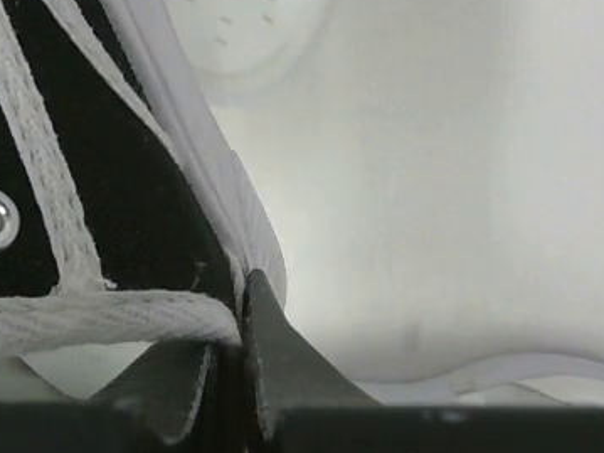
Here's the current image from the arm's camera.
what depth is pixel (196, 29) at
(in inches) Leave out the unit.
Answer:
9.1
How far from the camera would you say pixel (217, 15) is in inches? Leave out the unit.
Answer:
9.1
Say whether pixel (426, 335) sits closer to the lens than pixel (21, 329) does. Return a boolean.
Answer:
false
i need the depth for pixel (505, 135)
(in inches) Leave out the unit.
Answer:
12.6
